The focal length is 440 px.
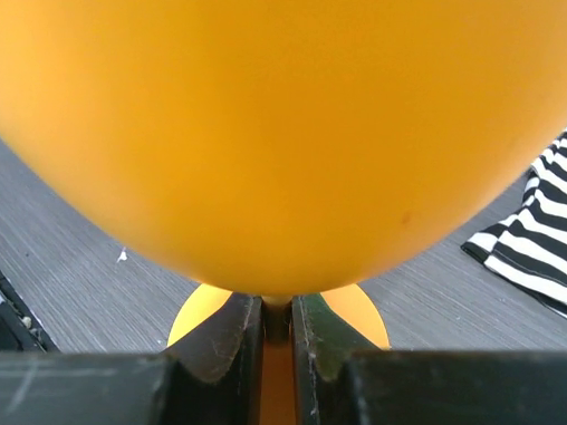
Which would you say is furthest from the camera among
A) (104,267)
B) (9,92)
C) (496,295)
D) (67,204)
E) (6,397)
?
(67,204)

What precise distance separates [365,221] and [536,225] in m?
0.45

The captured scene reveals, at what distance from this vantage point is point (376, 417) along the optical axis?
3.2 cm

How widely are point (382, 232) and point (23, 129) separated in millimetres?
53

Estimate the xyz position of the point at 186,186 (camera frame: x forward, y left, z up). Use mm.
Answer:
(59, 13, 3)

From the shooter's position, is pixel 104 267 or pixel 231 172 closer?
pixel 231 172

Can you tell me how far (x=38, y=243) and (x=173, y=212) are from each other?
48.6 centimetres

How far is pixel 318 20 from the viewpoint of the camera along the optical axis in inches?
1.72

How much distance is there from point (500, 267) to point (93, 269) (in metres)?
0.41

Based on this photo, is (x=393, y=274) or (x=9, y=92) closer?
(x=9, y=92)

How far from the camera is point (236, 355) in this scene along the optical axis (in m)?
0.08

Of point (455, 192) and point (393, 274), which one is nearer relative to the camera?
point (455, 192)

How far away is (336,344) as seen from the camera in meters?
0.09

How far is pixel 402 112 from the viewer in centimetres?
5.2

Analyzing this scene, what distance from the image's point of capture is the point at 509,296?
40.3 cm

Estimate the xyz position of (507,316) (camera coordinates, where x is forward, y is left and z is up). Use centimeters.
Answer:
(39.0, -20.2, -9.4)

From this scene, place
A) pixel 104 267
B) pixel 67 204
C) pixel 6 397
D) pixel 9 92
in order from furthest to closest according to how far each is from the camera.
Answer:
pixel 67 204 > pixel 104 267 > pixel 9 92 > pixel 6 397

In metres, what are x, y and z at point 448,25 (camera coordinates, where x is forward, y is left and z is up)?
(0.045, -0.017, 0.019)

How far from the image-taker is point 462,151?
0.187ft

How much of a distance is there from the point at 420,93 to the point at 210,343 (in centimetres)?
6.1

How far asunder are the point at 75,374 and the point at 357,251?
4.7 cm

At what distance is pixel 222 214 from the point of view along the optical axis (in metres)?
0.06

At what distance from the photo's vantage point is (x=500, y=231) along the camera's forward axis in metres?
0.44
